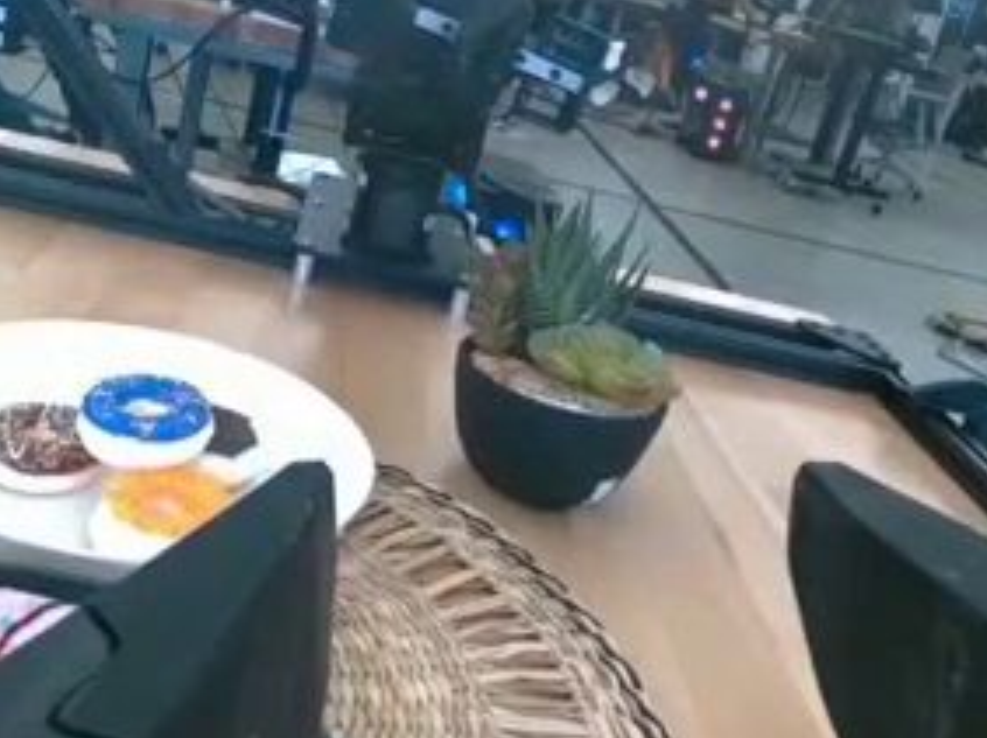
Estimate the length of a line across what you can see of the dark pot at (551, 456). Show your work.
True span: about 8.4 cm
Edges: (457, 411), (631, 467)
Apparent span = sqrt((631 - 457)^2 + (467 - 411)^2) = 183 px
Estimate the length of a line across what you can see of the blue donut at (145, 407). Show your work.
True span: about 4.7 cm
Edges: (82, 409), (211, 409)
Apparent span = 211 - 82 = 129 px
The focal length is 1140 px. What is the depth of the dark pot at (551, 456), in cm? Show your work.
Distance from the camera = focal length * true span / apparent span = 1140 * 8.4 / 183 = 52.3 cm
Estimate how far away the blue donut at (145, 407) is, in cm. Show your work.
Distance from the camera = focal length * true span / apparent span = 1140 * 4.7 / 129 = 41.5 cm
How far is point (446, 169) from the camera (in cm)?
75.8
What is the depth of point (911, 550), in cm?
8.4
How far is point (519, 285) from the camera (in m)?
0.543
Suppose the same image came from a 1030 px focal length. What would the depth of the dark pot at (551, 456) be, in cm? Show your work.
Distance from the camera = focal length * true span / apparent span = 1030 * 8.4 / 183 = 47.3 cm
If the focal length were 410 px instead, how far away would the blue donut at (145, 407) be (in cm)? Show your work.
Distance from the camera = focal length * true span / apparent span = 410 * 4.7 / 129 = 14.9 cm
